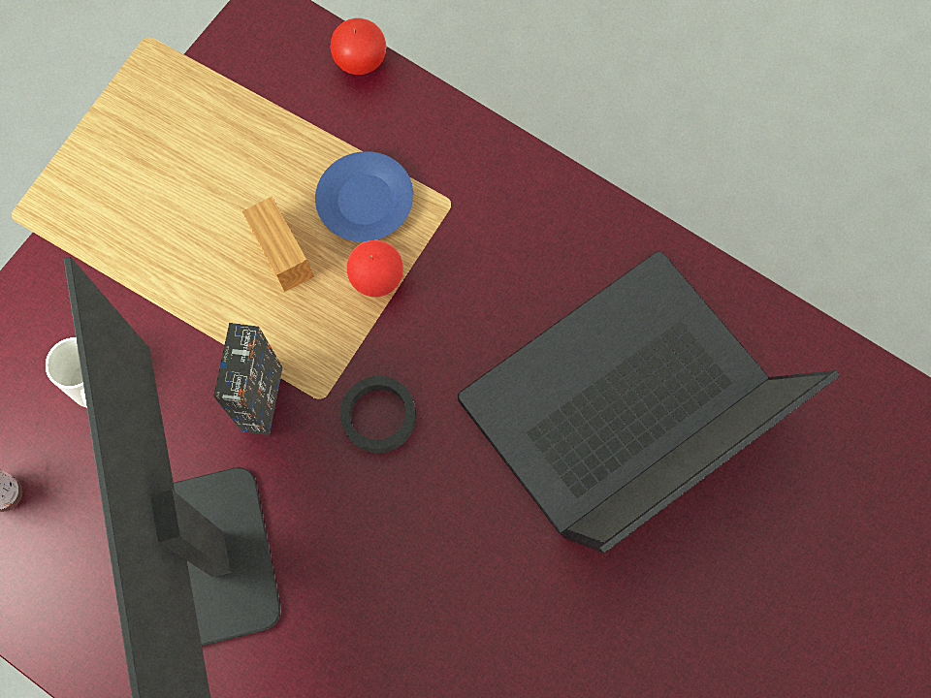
measured depth of the block @ (278, 243) (meters) ... 1.83
the box @ (248, 379) z distance from camera (meters) ... 1.66
viewer distance to the laptop @ (628, 404) (meters) ... 1.79
closer to viewer the spot at pixel (194, 377) vs the spot at pixel (138, 657) ... spot at pixel (138, 657)
the spot at pixel (369, 456) depth (from camera) (meters) ... 1.80
the spot at pixel (620, 409) depth (meters) ... 1.79
